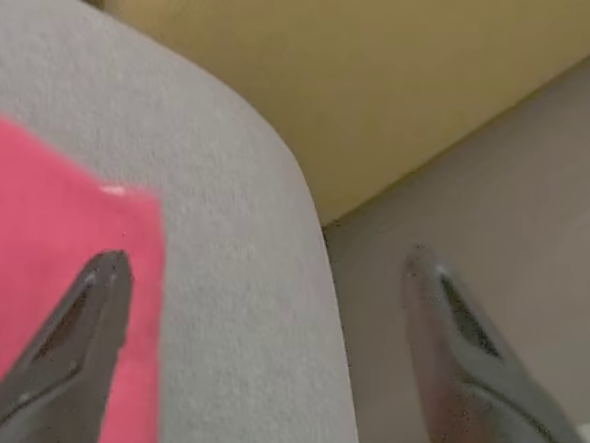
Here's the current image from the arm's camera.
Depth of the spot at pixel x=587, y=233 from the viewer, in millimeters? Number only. 502
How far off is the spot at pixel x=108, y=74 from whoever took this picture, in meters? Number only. 0.338
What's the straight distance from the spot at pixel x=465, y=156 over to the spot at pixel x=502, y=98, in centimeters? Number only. 7.1
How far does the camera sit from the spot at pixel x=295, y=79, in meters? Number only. 0.485
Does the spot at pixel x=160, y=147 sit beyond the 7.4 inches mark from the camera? Yes
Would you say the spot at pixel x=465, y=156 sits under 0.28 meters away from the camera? No
